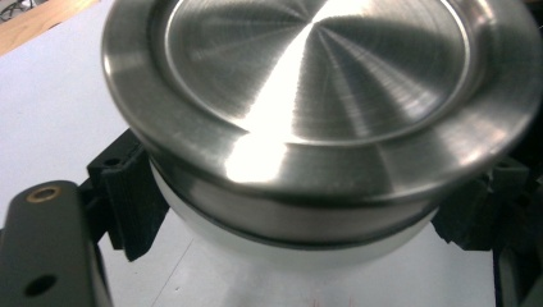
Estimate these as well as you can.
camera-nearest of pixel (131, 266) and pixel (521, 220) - pixel (521, 220)
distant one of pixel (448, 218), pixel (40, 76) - pixel (40, 76)
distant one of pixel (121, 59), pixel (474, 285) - pixel (474, 285)
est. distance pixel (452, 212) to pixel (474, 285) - 16 centimetres
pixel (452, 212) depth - 8 centimetres
